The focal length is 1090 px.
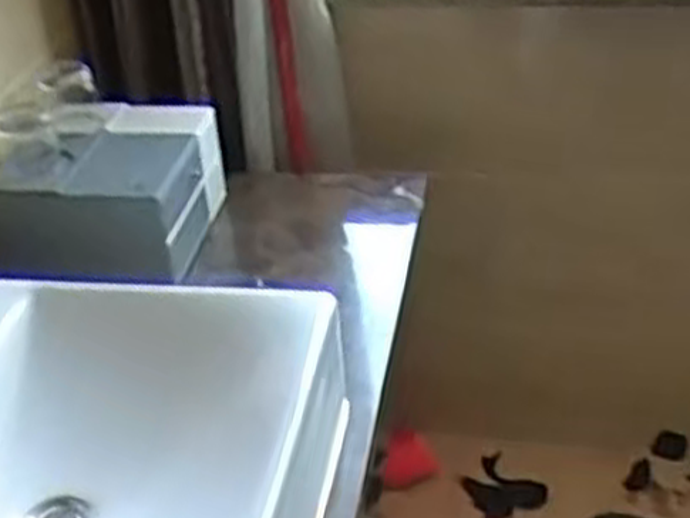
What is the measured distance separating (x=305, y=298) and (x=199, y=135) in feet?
1.380

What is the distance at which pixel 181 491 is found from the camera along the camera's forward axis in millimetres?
1020

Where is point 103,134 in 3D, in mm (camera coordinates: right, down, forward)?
(-306, -157, 1383)

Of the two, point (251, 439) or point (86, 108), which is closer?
point (251, 439)

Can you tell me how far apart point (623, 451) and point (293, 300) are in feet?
3.940

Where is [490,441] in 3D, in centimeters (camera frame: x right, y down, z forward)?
(26.7, 33.7, 200.4)

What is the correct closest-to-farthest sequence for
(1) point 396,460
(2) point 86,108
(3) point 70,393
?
(3) point 70,393
(2) point 86,108
(1) point 396,460

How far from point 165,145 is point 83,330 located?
41.4cm

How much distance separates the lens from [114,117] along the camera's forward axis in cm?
140.7

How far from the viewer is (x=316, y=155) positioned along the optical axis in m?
1.833

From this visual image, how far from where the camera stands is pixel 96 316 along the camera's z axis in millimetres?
1032

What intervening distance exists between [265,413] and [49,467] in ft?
0.670

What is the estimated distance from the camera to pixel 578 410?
6.582ft

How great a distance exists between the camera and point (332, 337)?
108.7 cm

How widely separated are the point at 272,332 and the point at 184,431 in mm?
125

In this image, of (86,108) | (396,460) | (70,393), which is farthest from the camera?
(396,460)

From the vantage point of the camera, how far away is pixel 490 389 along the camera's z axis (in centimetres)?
193.4

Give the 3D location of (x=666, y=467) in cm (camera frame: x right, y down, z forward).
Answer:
(56.4, 36.6, 190.5)

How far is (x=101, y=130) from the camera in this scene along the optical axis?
1.392 meters

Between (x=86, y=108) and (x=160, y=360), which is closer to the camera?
(x=160, y=360)

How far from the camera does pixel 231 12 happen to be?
1.692m

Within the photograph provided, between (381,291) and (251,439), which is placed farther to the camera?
(381,291)

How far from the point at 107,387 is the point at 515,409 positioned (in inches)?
43.36
